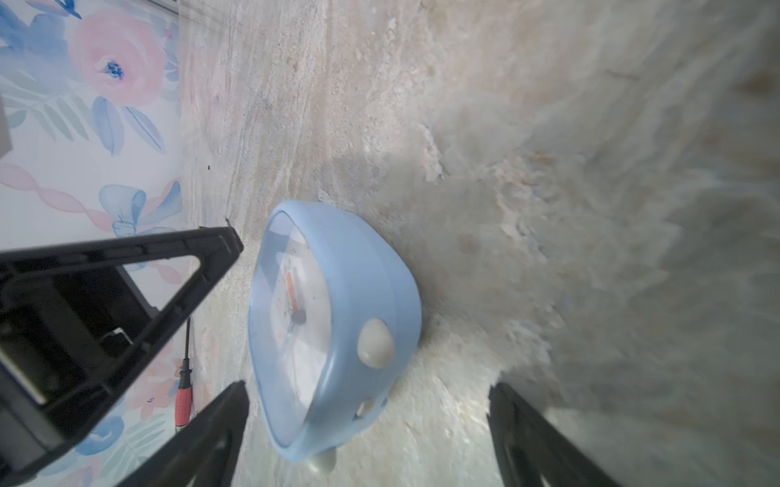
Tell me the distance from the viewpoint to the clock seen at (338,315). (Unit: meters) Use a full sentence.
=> Relative to the camera, the clock seen at (338,315) sits at a depth of 0.087 meters.
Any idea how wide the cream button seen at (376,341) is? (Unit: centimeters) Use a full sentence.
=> Edge to edge, the cream button seen at (376,341) spans 1.2 centimeters.
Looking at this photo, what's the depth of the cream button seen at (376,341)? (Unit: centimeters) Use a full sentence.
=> The cream button seen at (376,341) appears at a camera distance of 8.8 centimeters.
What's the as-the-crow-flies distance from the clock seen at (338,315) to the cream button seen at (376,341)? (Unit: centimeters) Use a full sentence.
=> The Euclidean distance from the clock seen at (338,315) to the cream button seen at (376,341) measures 1.5 centimeters.
